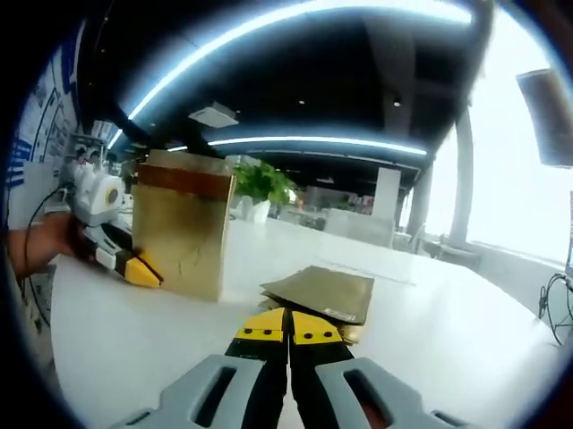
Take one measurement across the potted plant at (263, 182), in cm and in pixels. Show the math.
True size ≈ 30.1 cm
Edges: (263, 162), (265, 218)
Size in the image = sqrt((265 - 263)^2 + (218 - 162)^2) = 56 px
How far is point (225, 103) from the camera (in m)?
3.203
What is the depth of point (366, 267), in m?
0.510
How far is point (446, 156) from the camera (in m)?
2.722
